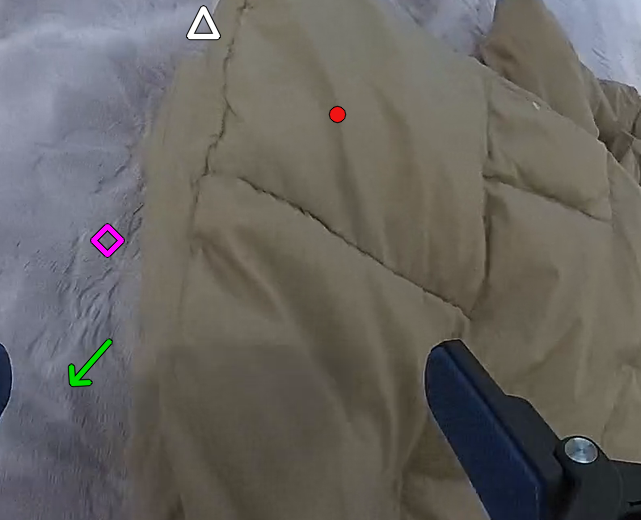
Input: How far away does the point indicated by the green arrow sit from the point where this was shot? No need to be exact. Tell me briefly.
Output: Somewhere near 0.16 metres.
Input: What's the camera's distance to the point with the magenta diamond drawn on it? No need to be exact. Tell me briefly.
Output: Roughly 0.17 metres from the viewpoint.
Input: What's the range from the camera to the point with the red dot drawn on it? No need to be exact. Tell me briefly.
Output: 0.17 metres, roughly.
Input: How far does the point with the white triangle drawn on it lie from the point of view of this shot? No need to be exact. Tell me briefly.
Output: 0.20 metres, roughly.
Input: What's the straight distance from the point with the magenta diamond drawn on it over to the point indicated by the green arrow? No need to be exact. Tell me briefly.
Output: About 0.05 metres apart.
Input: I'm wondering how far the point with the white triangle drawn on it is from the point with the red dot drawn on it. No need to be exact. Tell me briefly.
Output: ~0.08 metres
